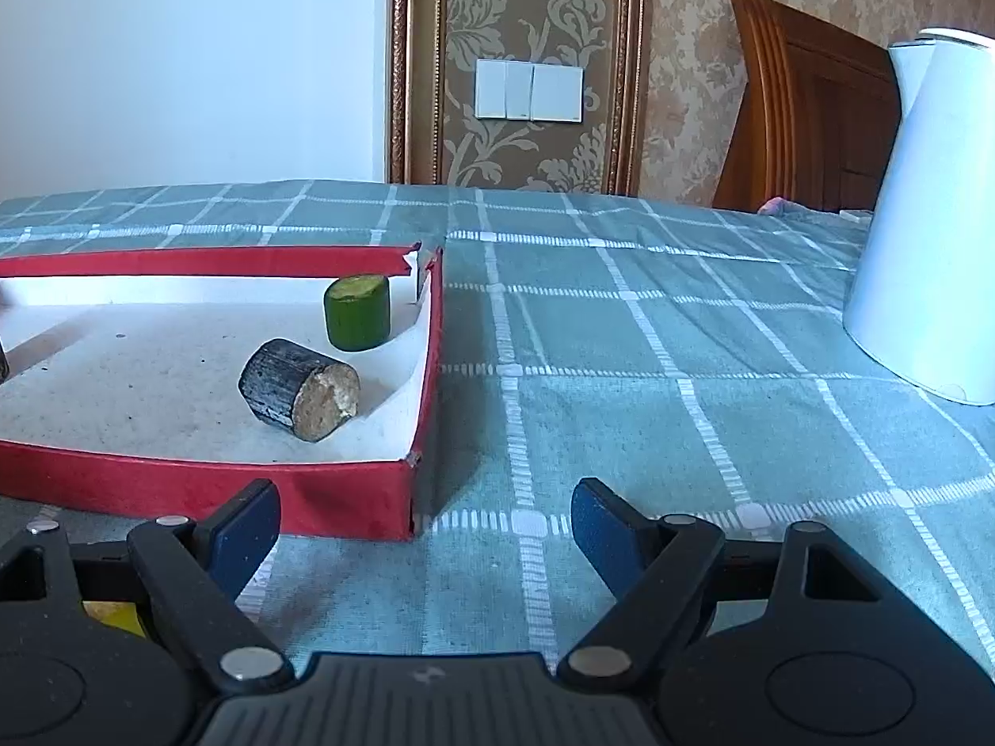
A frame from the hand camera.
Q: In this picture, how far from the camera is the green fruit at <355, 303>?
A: 284 millimeters
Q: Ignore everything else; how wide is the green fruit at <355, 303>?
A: 32 millimeters
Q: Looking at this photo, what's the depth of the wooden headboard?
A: 891 millimeters
